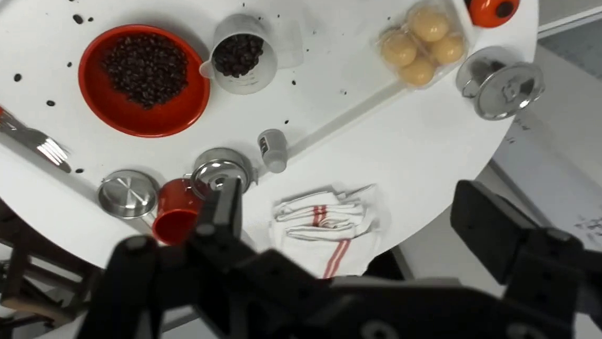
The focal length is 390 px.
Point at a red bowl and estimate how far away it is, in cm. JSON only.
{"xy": [161, 120], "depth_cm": 55.7}
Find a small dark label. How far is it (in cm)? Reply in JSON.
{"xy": [264, 147], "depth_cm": 61.8}
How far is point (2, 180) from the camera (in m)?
0.61
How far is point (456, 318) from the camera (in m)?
0.09
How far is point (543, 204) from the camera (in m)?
1.01
